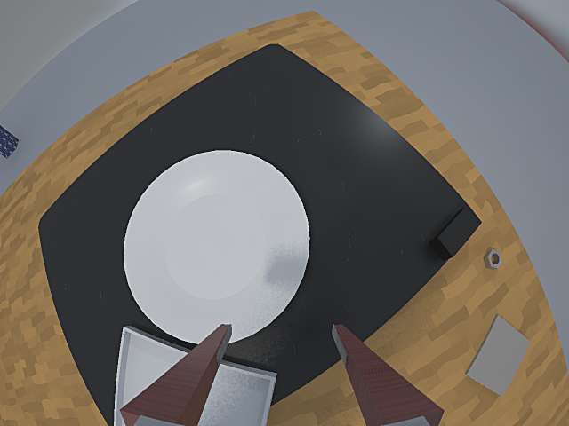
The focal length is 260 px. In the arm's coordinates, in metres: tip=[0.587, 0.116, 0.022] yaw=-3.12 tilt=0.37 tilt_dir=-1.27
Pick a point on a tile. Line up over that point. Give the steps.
Tile: at (498, 357)
Spot straight below the gripper: (291, 321)
Gap right in the picture: about 0.224 m
Gap up in the picture: about -0.067 m
Picture right, in the arm's axes = (cos(yaw), sin(yaw)) = (cos(-3.12), sin(-3.12)) = (-1.000, -0.022)
Picture up, in the arm's axes = (-sin(yaw), cos(yaw)) = (0.022, -1.000)
Move = gap right * picture right + gap up * picture up = 0.224 * (-1.000, -0.022) + (-0.067) * (0.022, -1.000) = (-0.225, 0.062) m
Target = tip + move = (0.587, 0.116) + (-0.225, 0.062) = (0.362, 0.178) m
Distance to move = sqrt((-0.225)^2 + 0.062^2) = 0.233 m
Lined up before moving (within 0.02 m)? 0.233 >= 0.02, so no
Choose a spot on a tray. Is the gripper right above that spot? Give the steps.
Tray: at (226, 394)
Spot straight below the gripper: (291, 321)
Gap right in the picture: about -0.063 m
Gap up in the picture: about -0.078 m
Picture right, in the arm's axes = (cos(yaw), sin(yaw)) = (cos(-3.12), sin(-3.12)) = (-1.000, -0.022)
Picture up, in the arm's axes = (-sin(yaw), cos(yaw)) = (0.022, -1.000)
Move = gap right * picture right + gap up * picture up = -0.063 * (-1.000, -0.022) + (-0.078) * (0.022, -1.000) = (0.061, 0.079) m
Target = tip + move = (0.587, 0.116) + (0.061, 0.079) = (0.648, 0.195) m
Distance to move = sqrt(0.061^2 + 0.079^2) = 0.100 m
Lined up (within 0.02 m)? 0.100 >= 0.02, so no
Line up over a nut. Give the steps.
Nut: at (489, 261)
Spot straight below the gripper: (291, 321)
Gap right in the picture: about 0.213 m
Gap up in the picture: about 0.041 m
Picture right, in the arm's axes = (cos(yaw), sin(yaw)) = (cos(-3.12), sin(-3.12)) = (-1.000, -0.022)
Picture up, in the arm's axes = (-sin(yaw), cos(yaw)) = (0.022, -1.000)
Move = gap right * picture right + gap up * picture up = 0.213 * (-1.000, -0.022) + 0.041 * (0.022, -1.000) = (-0.212, -0.046) m
Target = tip + move = (0.587, 0.116) + (-0.212, -0.046) = (0.375, 0.070) m
Distance to move = sqrt((-0.212)^2 + (-0.046)^2) = 0.217 m
Lined up before moving (within 0.02 m)? 0.217 >= 0.02, so no
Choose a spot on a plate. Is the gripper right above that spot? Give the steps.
Plate: at (216, 246)
Spot straight below the gripper: (291, 321)
Gap right in the picture: about -0.075 m
Gap up in the picture: about 0.073 m
Picture right, in the arm's axes = (cos(yaw), sin(yaw)) = (cos(-3.12), sin(-3.12)) = (-1.000, -0.022)
Picture up, in the arm's axes = (-sin(yaw), cos(yaw)) = (0.022, -1.000)
Move = gap right * picture right + gap up * picture up = -0.075 * (-1.000, -0.022) + 0.073 * (0.022, -1.000) = (0.077, -0.071) m
Target = tip + move = (0.587, 0.116) + (0.077, -0.071) = (0.664, 0.045) m
Distance to move = sqrt(0.077^2 + (-0.071)^2) = 0.105 m
Lined up (within 0.02 m)? 0.105 >= 0.02, so no
